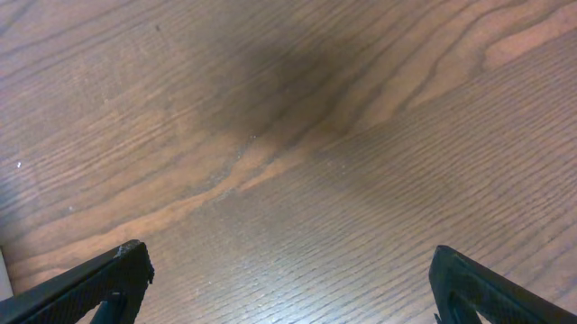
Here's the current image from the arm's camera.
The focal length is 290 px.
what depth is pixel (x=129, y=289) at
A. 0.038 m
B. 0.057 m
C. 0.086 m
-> C
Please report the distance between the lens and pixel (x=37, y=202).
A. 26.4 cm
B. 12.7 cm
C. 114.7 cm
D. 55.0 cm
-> A
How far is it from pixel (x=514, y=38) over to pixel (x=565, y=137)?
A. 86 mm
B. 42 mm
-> A
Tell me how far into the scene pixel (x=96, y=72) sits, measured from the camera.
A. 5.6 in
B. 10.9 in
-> B
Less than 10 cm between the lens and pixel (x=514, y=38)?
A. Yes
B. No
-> B
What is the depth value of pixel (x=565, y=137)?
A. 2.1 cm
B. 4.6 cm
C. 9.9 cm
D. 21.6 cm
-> D
